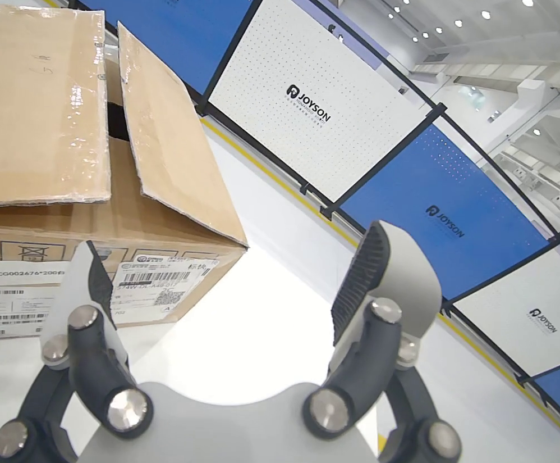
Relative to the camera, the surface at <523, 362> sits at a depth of 114.4in.
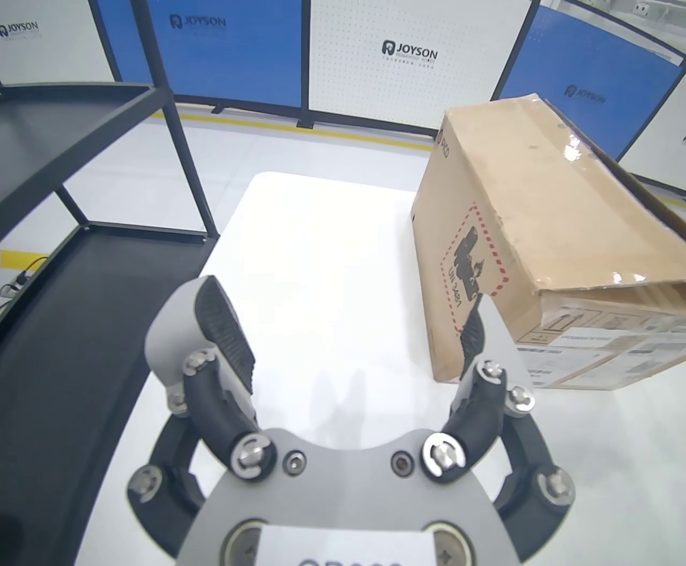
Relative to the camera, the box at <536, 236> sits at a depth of 6.7in.
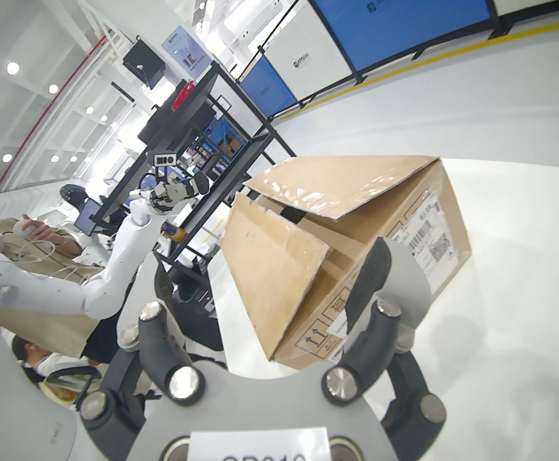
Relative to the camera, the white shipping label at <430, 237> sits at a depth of 8.5in.
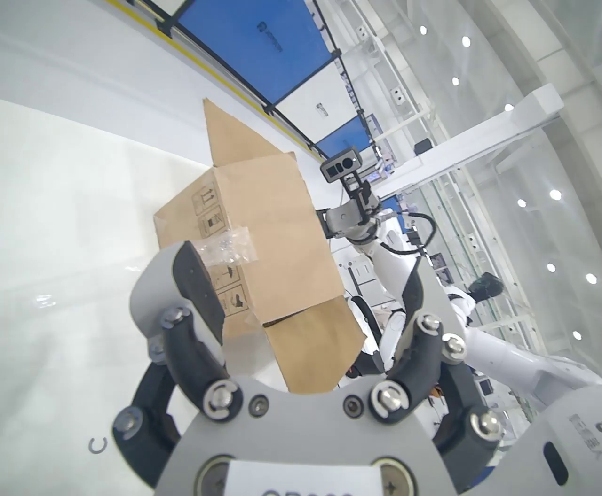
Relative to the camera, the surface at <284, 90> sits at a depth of 106.7in.
